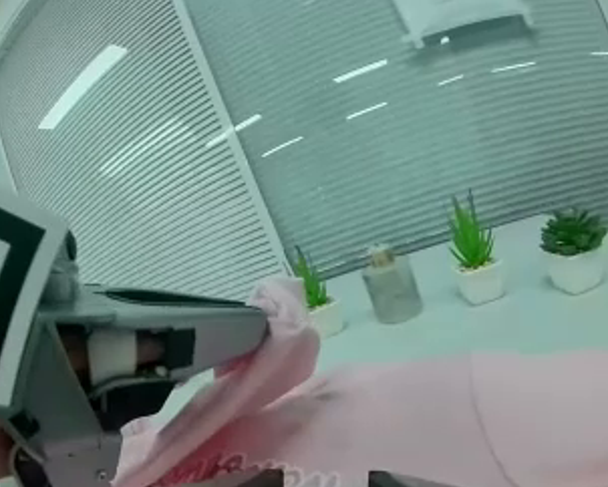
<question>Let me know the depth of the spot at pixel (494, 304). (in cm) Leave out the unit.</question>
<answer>31.3</answer>
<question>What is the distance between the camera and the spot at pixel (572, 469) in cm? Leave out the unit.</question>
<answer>9.2</answer>
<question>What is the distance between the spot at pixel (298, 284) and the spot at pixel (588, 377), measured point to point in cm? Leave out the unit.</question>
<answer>22.5</answer>
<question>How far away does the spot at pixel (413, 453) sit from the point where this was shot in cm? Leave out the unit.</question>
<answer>14.7</answer>
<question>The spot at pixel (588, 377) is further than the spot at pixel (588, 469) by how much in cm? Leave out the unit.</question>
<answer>5.9</answer>
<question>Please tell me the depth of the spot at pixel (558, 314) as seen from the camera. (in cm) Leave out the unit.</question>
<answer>23.7</answer>
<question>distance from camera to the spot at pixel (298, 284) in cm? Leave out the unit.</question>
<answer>22.8</answer>
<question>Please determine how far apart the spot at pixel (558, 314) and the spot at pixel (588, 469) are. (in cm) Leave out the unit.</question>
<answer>18.8</answer>
